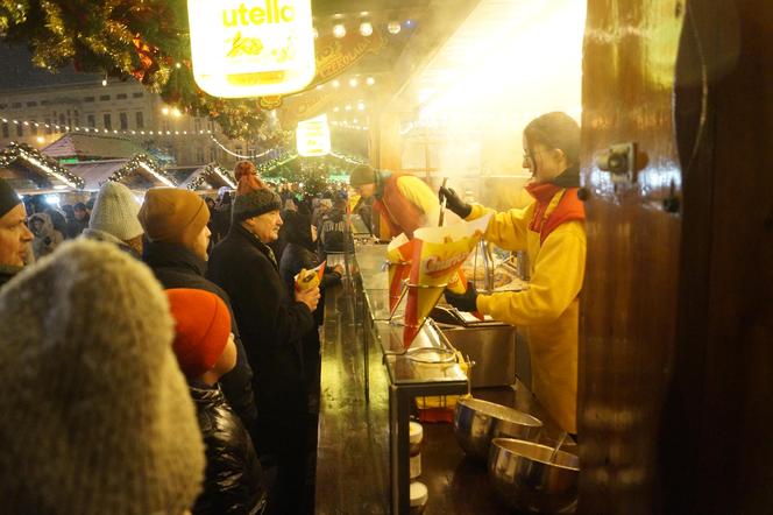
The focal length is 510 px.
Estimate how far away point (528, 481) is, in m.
1.708
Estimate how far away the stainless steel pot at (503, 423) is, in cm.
205.9
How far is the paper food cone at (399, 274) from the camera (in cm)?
232.6
